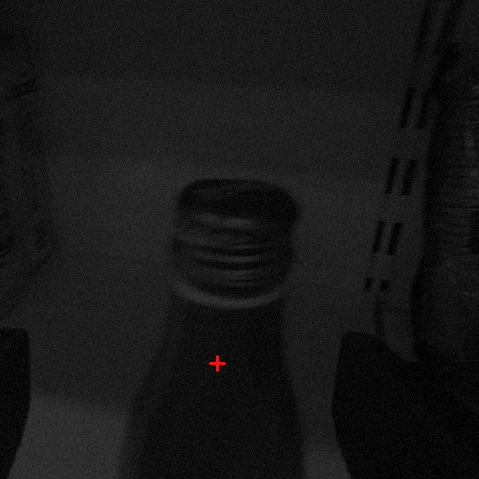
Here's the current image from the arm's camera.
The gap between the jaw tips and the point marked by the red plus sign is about 0.8 cm.
